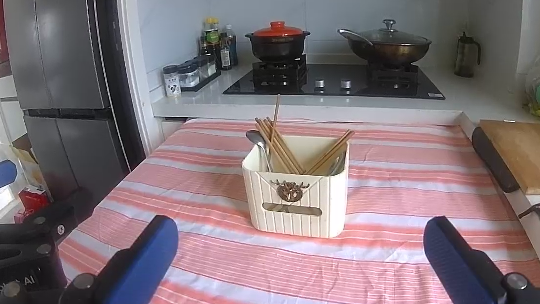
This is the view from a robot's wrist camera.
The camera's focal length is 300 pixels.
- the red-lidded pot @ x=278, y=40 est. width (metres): 0.205
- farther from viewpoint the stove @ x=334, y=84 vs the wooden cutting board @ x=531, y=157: stove
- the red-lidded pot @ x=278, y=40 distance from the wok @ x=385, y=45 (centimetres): 38.5
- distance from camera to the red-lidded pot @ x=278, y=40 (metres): 1.062
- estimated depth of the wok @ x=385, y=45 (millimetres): 943
